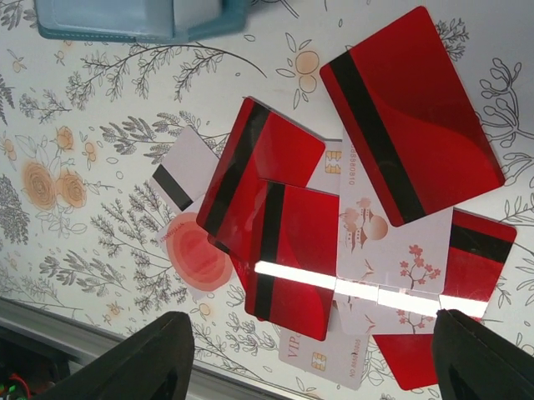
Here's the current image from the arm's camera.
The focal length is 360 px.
[request] If this photo were turned upside down, which would then appear lower in it: the red card at (397,93) or the white VIP card at (330,358)?
[reply] the red card
[request] If each object's y is its pixel distance from the top edge of the image, which is nearer zero, the white VIP card at (330,358) or the red card at (397,93)?
[reply] the red card
